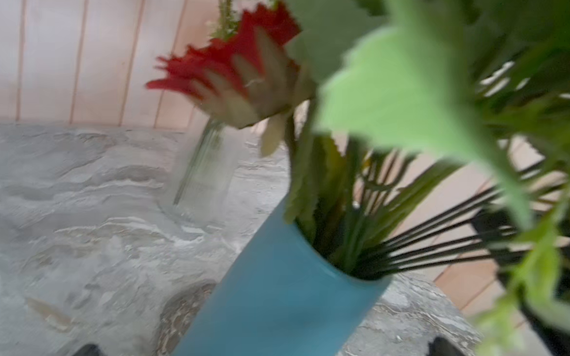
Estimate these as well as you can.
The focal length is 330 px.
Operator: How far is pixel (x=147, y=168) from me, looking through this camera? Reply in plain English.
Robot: The estimated depth of pixel (x=147, y=168) from the camera is 48.3 centimetres.
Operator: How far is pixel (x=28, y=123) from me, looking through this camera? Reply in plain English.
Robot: The estimated depth of pixel (x=28, y=123) from the camera is 46.8 centimetres.
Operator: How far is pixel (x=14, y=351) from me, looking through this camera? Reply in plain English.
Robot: The estimated depth of pixel (x=14, y=351) from the camera is 24.6 centimetres.
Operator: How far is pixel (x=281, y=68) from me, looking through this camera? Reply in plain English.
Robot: The estimated depth of pixel (x=281, y=68) from the camera is 11.6 centimetres.
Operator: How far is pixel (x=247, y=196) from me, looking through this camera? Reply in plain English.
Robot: The estimated depth of pixel (x=247, y=196) from the camera is 55.4 centimetres.
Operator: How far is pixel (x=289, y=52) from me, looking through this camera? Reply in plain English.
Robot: The estimated depth of pixel (x=289, y=52) from the camera is 11.0 centimetres.
